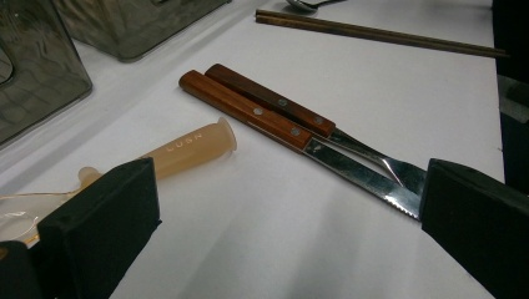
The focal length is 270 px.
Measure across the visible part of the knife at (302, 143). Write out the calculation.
Real span ≈ 1.4 cm
Edge pixels: (298, 151), (309, 131)
Apparent span = √((309 - 298)² + (151 - 131)²) = 23 px
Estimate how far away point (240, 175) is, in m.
0.154
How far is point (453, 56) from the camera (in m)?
0.258
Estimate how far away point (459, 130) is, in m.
0.194
